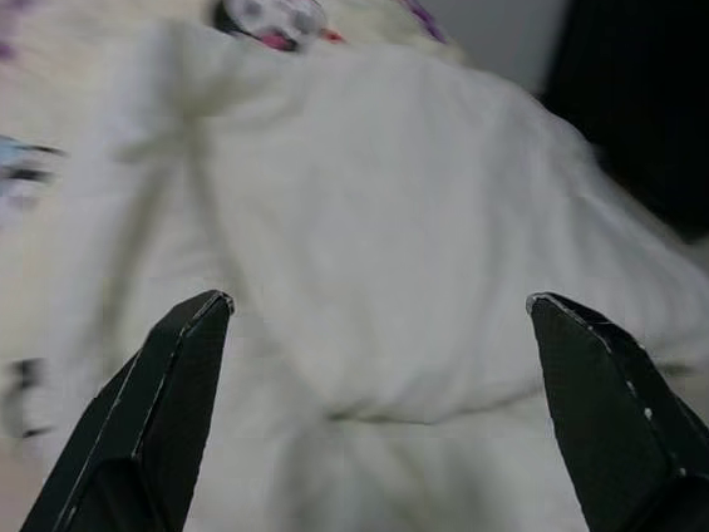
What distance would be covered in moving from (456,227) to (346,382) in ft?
0.455

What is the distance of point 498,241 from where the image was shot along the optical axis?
0.363 metres

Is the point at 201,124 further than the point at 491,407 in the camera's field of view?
Yes

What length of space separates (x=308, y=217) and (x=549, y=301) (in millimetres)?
272

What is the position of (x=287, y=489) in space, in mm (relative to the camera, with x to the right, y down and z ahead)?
(-32, 109, 252)

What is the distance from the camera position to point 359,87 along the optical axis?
1.653 ft

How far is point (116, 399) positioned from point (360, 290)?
0.260 m

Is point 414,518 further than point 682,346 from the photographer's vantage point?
No

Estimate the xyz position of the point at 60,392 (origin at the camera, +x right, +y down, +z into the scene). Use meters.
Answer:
(-0.145, 0.063, 0.254)

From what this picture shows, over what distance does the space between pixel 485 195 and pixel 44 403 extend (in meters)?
0.310

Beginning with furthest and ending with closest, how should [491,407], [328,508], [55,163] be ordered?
[55,163], [491,407], [328,508]

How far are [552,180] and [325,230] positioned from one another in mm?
187

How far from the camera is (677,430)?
0.234 ft

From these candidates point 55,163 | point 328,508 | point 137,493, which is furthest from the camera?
point 55,163

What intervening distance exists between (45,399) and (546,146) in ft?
1.345

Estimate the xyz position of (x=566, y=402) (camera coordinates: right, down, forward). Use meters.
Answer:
(0.040, 0.026, 0.098)

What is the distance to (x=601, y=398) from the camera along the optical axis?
0.085 metres

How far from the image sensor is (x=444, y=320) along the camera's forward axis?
325 mm

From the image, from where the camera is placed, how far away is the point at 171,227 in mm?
324

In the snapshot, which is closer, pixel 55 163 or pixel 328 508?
pixel 328 508

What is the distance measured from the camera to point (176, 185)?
1.129ft

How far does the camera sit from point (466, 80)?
51.3cm

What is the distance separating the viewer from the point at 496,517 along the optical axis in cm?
29.4
